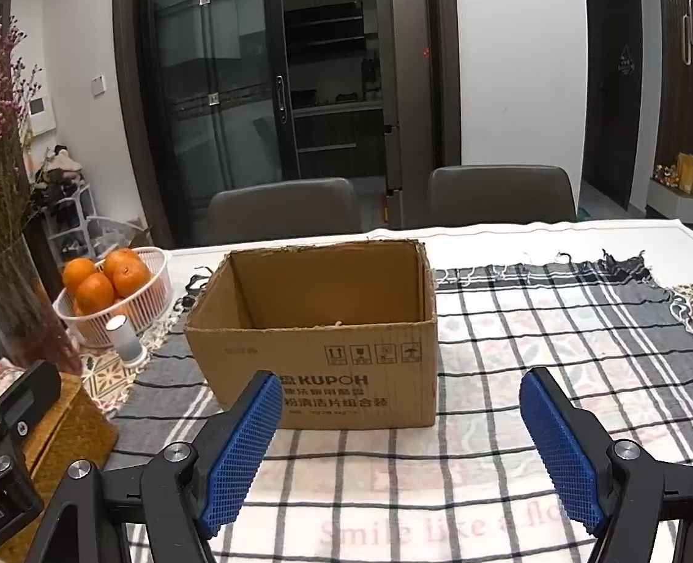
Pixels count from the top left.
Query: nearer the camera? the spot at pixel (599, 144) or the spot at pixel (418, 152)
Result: That's the spot at pixel (418, 152).
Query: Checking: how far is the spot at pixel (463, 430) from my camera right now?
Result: 35.8 centimeters, roughly.
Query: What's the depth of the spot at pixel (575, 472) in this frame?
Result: I'd estimate 6.7 centimeters.
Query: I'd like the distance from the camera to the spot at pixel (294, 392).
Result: That's 35.1 centimeters.
